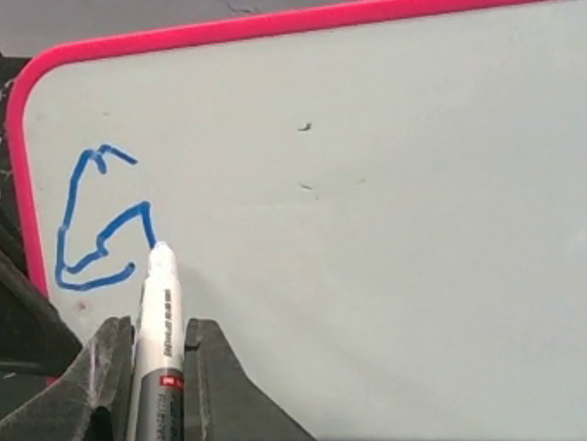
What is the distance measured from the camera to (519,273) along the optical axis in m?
0.202

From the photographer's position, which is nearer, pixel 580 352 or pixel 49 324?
pixel 580 352

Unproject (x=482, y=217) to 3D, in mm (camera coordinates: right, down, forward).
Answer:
(48, 0, 201)

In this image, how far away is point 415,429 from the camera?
0.217 metres

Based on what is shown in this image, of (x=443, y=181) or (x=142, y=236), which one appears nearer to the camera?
(x=443, y=181)

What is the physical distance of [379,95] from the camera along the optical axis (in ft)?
0.661

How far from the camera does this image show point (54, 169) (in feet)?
0.745

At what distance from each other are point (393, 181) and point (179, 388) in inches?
3.91

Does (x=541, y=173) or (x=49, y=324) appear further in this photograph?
(x=49, y=324)

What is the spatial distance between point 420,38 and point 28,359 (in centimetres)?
15.4

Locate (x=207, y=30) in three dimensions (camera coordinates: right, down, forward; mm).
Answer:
(-24, -53, 208)

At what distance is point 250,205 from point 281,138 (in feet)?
0.070

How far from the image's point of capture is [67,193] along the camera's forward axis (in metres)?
0.228

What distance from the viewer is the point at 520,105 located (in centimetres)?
19.4

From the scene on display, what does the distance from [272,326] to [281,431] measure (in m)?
0.134

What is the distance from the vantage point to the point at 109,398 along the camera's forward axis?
98mm

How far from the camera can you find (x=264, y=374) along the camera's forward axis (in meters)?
0.224

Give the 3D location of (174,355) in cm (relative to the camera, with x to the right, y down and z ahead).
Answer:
(-2.2, 2.5, 13.7)

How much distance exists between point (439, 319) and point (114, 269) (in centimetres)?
9.8

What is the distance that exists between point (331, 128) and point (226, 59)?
3.5 cm

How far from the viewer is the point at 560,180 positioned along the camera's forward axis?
19.5 cm
